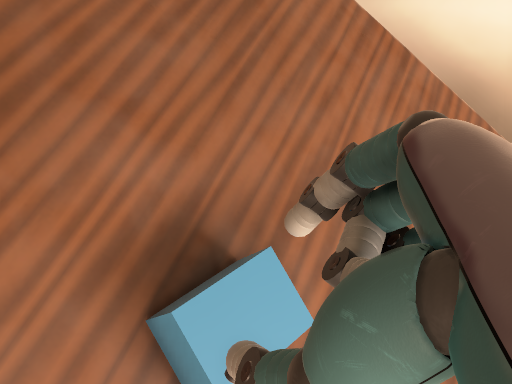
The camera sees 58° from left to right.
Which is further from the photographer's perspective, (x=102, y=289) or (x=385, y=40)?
(x=385, y=40)

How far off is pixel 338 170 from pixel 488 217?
88mm

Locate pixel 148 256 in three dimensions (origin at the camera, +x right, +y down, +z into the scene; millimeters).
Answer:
(-62, 37, 268)

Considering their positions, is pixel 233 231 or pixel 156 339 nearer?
pixel 156 339

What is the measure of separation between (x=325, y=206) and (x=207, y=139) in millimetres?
143

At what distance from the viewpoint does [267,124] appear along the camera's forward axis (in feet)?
1.141

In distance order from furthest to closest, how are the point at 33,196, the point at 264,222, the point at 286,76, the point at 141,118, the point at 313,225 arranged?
the point at 286,76 > the point at 264,222 > the point at 141,118 > the point at 33,196 > the point at 313,225

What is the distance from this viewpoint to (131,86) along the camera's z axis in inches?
11.78

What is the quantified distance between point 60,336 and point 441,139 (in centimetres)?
20.4

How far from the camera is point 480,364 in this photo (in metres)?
0.077

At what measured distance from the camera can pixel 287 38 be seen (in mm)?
390

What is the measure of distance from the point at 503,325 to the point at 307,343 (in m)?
0.053

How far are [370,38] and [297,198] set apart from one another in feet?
0.679

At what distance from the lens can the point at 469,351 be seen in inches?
3.14

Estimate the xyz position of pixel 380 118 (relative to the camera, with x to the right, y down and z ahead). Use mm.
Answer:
(112, -66, 419)

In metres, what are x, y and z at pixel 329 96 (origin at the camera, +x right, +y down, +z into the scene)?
(0.062, -0.081, 0.393)

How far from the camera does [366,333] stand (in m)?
0.098

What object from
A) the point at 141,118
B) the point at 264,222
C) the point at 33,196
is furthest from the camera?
the point at 264,222

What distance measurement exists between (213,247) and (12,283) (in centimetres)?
11.3

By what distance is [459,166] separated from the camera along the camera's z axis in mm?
106

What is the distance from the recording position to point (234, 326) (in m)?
0.238

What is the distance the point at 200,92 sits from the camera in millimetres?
326
